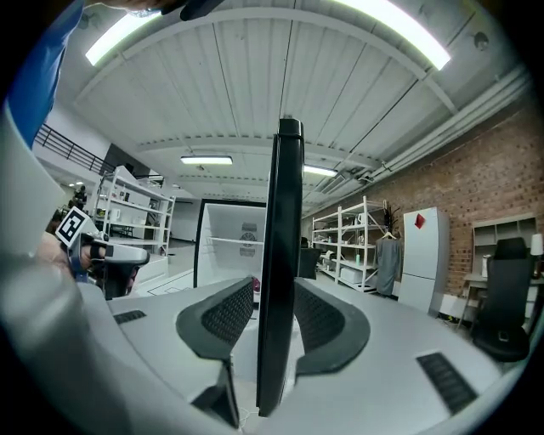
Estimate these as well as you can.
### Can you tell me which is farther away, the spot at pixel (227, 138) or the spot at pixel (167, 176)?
spot at pixel (167, 176)

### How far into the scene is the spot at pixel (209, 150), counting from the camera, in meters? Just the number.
2.56

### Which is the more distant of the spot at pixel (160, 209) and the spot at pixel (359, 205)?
spot at pixel (160, 209)

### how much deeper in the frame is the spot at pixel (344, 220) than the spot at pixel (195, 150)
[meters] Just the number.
1.11

